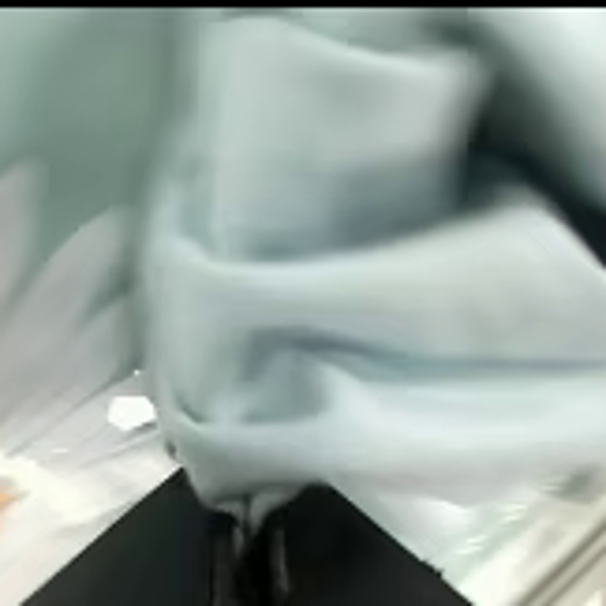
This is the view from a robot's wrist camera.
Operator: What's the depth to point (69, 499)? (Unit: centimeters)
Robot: 18.1
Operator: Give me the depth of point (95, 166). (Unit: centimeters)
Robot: 15.7
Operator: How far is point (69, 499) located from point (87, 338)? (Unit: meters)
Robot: 0.036
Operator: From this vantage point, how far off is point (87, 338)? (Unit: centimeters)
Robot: 17.1
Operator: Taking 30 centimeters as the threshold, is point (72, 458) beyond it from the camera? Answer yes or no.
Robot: No
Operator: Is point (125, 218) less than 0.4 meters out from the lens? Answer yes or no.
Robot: Yes
